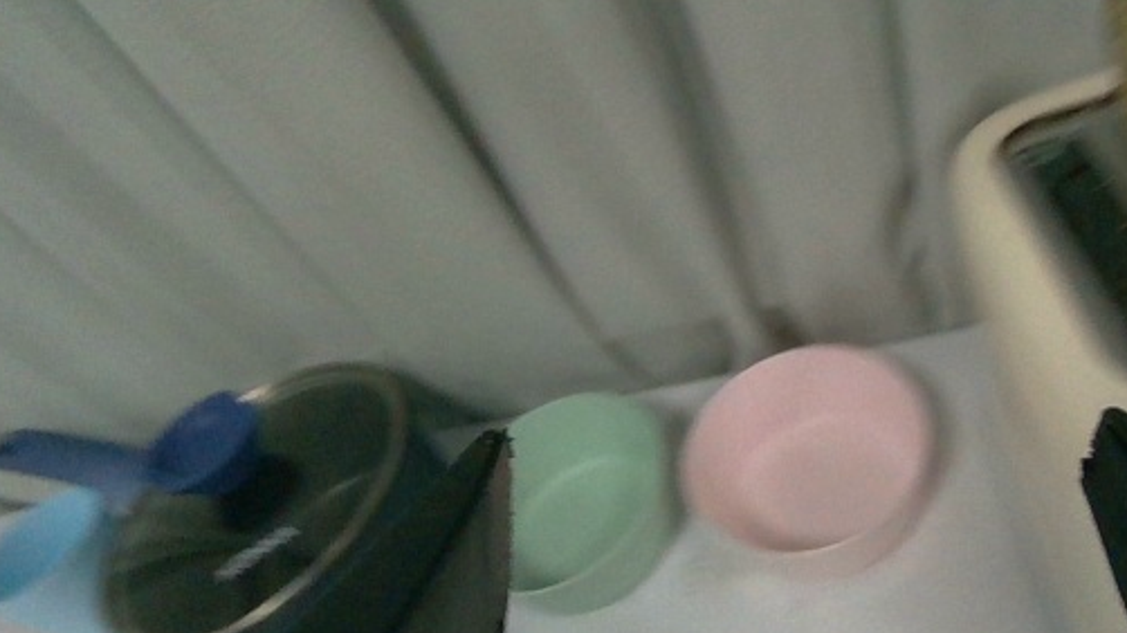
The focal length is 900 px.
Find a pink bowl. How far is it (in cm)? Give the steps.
Pixel: (809, 452)
Endpoints: (708, 401), (921, 502)
Apparent size = √((921 - 708)² + (502 - 401)²) = 236 px
Actual size ≈ 11.2 cm
Distance from the camera = focal length × actual size / apparent size = 900 × 11.2 / 236 = 42.7 cm
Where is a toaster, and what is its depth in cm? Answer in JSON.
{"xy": [1107, 310], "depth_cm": 26.0}
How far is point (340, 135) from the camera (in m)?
0.388
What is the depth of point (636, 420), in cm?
47.1
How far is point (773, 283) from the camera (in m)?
0.455
